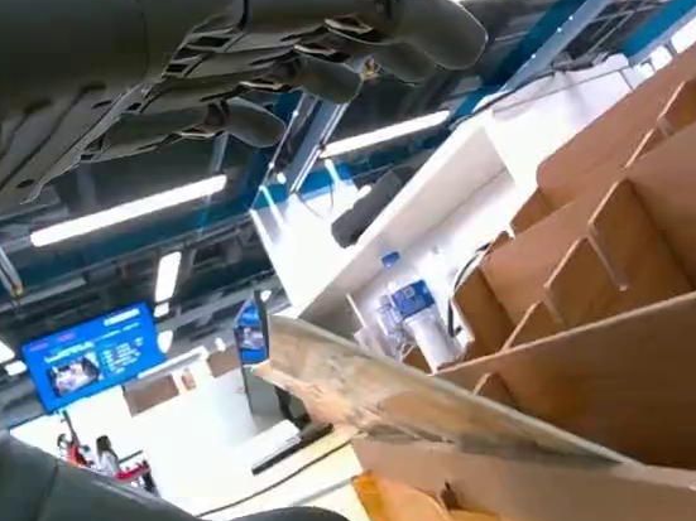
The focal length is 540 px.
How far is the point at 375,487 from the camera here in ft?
0.688

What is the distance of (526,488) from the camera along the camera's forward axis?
3.75 inches

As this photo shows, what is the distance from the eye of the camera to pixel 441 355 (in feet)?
2.768

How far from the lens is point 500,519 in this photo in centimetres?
11.0

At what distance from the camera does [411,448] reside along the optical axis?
14.8 cm

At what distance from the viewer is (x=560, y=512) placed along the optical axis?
0.087 m

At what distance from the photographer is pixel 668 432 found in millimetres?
97

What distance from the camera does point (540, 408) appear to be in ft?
0.422

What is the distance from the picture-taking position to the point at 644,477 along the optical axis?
0.067 metres
